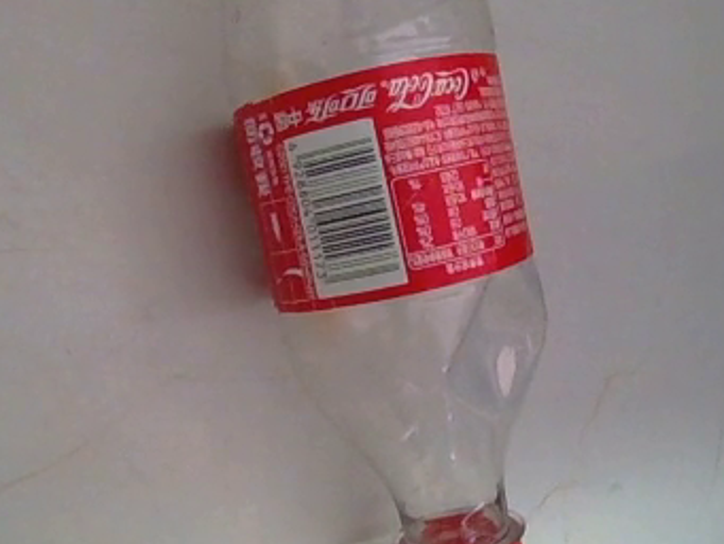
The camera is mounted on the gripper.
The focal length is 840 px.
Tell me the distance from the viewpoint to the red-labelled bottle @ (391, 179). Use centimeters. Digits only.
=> 17
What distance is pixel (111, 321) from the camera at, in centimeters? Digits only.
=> 18
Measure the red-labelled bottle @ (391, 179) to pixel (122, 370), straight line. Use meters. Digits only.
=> 0.07
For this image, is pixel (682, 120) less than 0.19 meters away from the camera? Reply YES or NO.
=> NO.
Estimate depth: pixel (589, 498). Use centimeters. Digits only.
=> 30
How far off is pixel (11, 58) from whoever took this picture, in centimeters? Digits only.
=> 17
